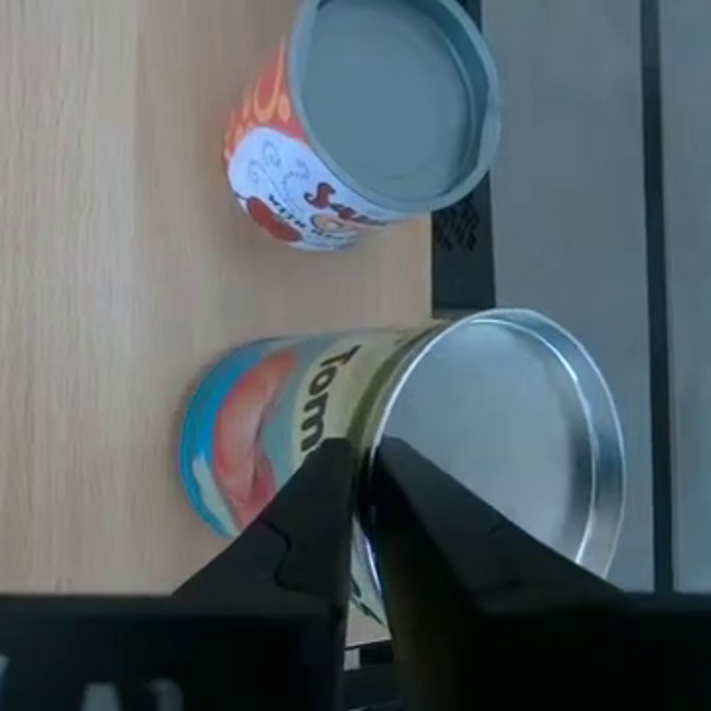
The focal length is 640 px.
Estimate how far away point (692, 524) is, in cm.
155.7
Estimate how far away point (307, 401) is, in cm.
13.8
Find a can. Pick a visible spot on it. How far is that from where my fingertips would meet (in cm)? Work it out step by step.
Where the fingertips would meet: pixel (359, 469), depth ≈ 10.9 cm
Can: pixel (360, 147), depth ≈ 16.8 cm
Ahead = object depth - fingertip depth = 16.8 - 10.9 = 5.9 cm
Right of the fingertips ≈ 0.6 cm
Down from the fingertips ≈ -7.4 cm
Distance = sqrt(ahead^2 + right^2 + down^2) = sqrt(5.9^2 + 0.6^2 + (-7.4)^2) = 9.5 cm
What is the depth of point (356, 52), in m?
0.169
